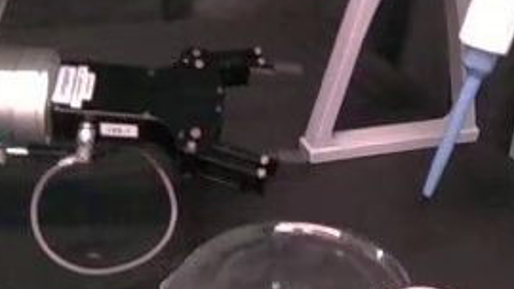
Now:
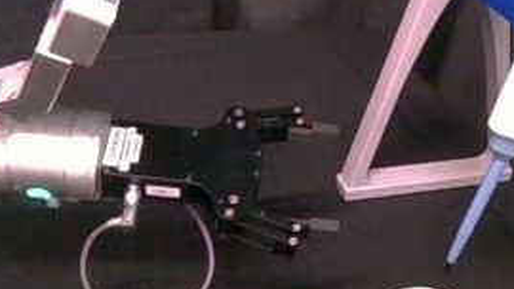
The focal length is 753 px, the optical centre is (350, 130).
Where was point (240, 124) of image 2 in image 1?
[199, 64]
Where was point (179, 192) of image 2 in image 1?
[137, 131]
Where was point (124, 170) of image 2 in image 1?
[76, 106]
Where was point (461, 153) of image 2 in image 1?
[426, 115]
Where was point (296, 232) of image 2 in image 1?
[264, 165]
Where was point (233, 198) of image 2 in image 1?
[195, 132]
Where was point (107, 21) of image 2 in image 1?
out of view
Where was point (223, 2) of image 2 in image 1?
out of view
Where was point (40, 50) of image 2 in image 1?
out of view
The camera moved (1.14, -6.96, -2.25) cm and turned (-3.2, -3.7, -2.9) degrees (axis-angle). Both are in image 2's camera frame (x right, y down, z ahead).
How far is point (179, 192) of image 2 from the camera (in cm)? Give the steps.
Same point in image 1: (137, 131)
Lens distortion: small
With the camera's turn undone = (137, 131) rotated by (3.2, 3.7, 2.9) degrees = (190, 80)
Shift in y = 80 - 192 = -112 px
Pixels from centre = 80 - 130 = -50 px
Depth = (focal length · move down - pixels from centre · move ahead) / shift = (753 · (-6.96) - (-50) · (-2.25)) / (-112) = (-5240.88 - 112.5) / (-112) = -5353.38 / (-112) = 47.8 cm
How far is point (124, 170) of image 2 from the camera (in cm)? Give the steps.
Same point in image 1: (76, 106)
Lens distortion: small
With the camera's turn undone = (76, 106) rotated by (3.2, 3.7, 2.9) degrees = (132, 52)
Shift in y = 52 - 170 = -118 px
Pixels from centre = 52 - 130 = -78 px
Depth = (focal length · move down - pixels from centre · move ahead) / shift = (753 · (-6.96) - (-78) · (-2.25)) / (-118) = (-5240.88 - 175.5) / (-118) = -5416.38 / (-118) = 45.9 cm
